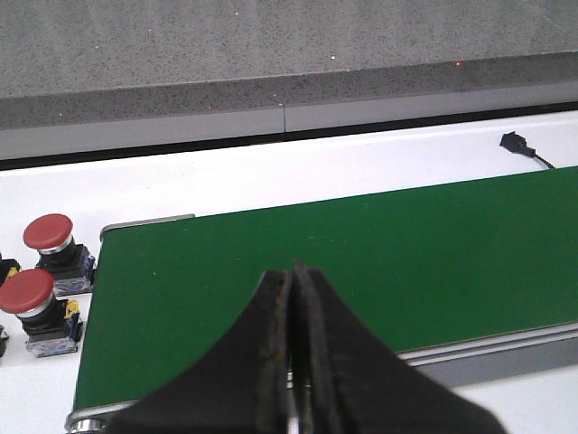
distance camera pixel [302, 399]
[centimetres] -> Roughly 10.3 cm from the viewpoint.
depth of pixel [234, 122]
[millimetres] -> About 553 mm.
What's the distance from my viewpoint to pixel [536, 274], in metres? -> About 0.334 m from the camera.
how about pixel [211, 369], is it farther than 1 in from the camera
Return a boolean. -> True
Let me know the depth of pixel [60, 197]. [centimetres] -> Roughly 50.4 cm.
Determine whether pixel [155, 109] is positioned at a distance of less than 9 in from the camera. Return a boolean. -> False
